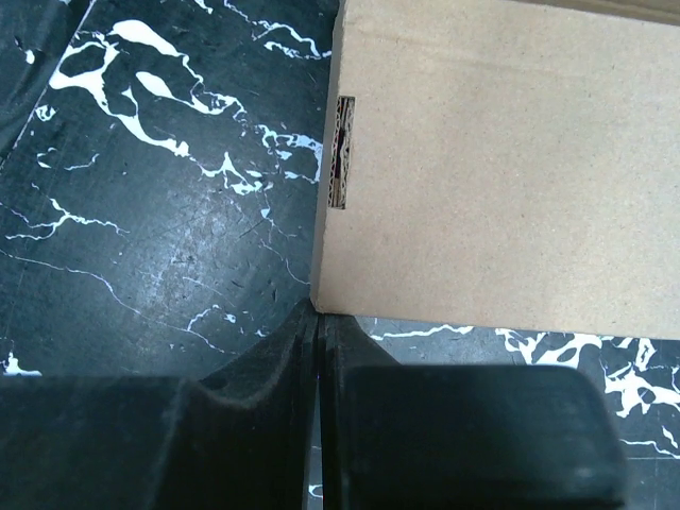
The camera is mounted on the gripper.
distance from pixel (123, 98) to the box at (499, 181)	14.3 centimeters
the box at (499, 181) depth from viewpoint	11.6 centimeters
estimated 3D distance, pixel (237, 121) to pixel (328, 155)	6.6 centimeters
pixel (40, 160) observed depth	16.0 centimeters
